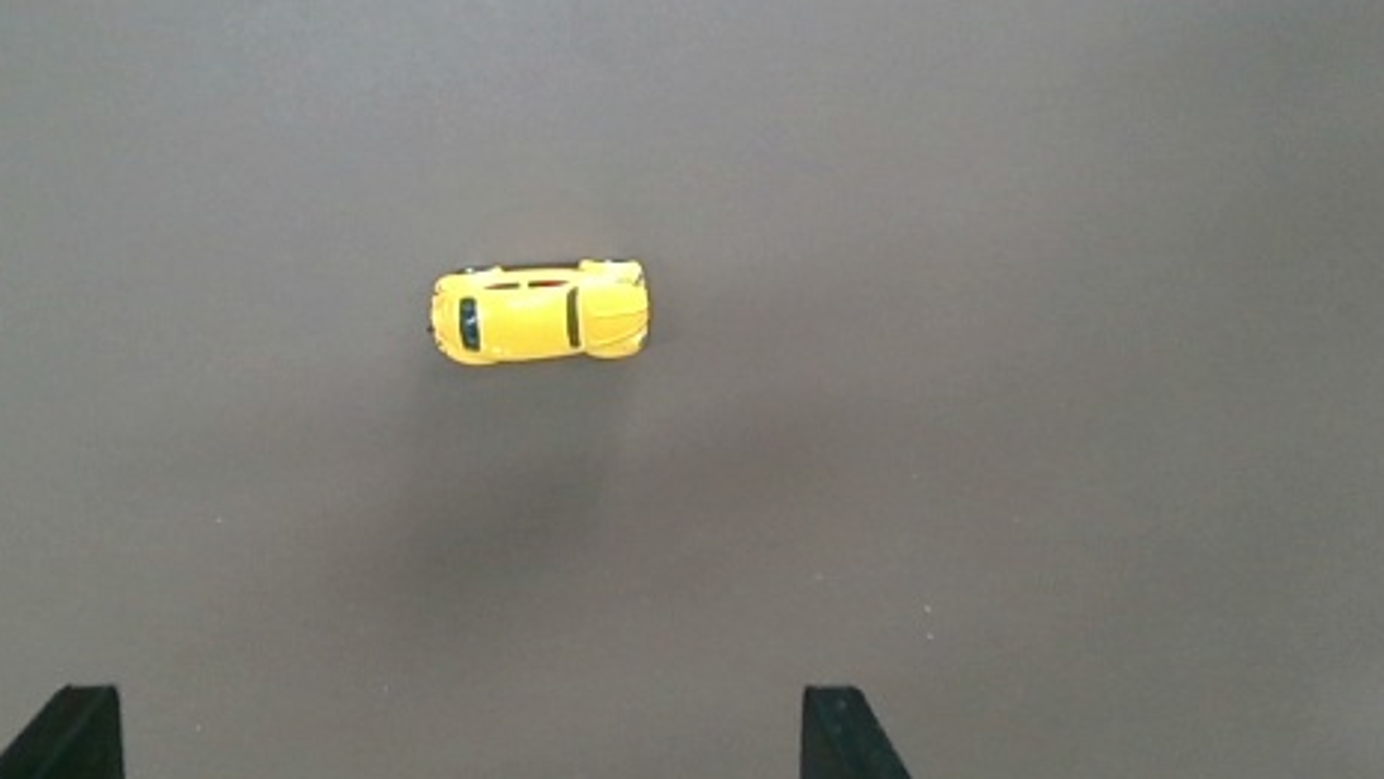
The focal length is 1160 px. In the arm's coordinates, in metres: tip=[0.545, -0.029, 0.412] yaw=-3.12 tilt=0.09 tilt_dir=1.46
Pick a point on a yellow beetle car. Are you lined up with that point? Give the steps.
Yellow beetle car: at (508, 311)
Going straight down, the gripper lands at: (529, 250)
Error right in the image ≈ -0.011 m
Error up in the image ≈ -0.024 m
Image right, in the arm's axes = (cos(yaw), sin(yaw)) = (cos(-3.12), sin(-3.12)) = (-1.000, -0.022)
Image up, in the arm's axes = (-sin(yaw), cos(yaw)) = (0.022, -1.000)
Move = error right × image right + error up × image up = -0.011 × (-1.000, -0.022) + (-0.024) × (0.022, -1.000) = (0.010, 0.024) m
New position = tip + move = (0.545, -0.029) + (0.010, 0.024) = (0.555, -0.005) m
Length of the move = √(0.010² + 0.024²) = 0.026 m
Lined up (within 0.02 m)? 0.026 ≥ 0.02, so no
